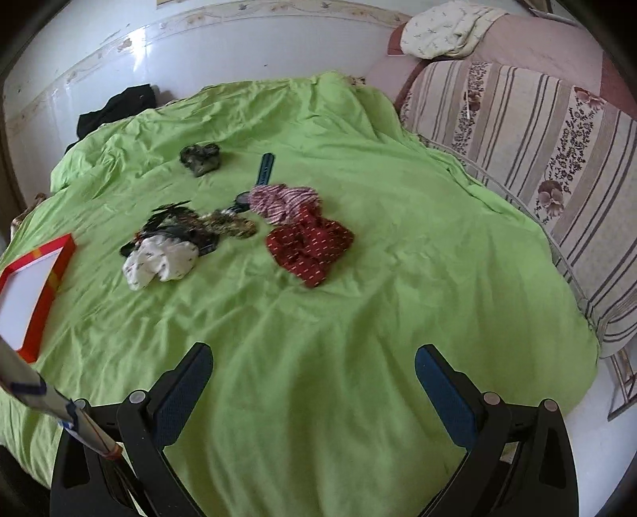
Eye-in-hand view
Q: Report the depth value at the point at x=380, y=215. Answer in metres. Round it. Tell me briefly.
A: From where the picture was taken, the point at x=380, y=215 is about 0.32 metres away.
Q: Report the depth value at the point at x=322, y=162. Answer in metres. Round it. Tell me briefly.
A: From where the picture was taken, the point at x=322, y=162 is about 0.46 metres away.
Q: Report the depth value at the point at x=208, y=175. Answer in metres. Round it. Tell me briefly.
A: From where the picture was taken, the point at x=208, y=175 is about 0.45 metres away.
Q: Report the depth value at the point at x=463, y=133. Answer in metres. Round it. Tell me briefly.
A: From where the picture was taken, the point at x=463, y=133 is about 0.40 metres away.
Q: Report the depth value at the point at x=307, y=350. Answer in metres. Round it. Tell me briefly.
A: From where the picture was taken, the point at x=307, y=350 is about 0.18 metres away.
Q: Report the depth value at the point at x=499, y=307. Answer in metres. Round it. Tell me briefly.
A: From where the picture was taken, the point at x=499, y=307 is about 0.19 metres away.
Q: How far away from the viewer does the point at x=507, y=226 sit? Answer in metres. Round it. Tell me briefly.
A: The range from the camera to the point at x=507, y=226 is 0.29 metres.
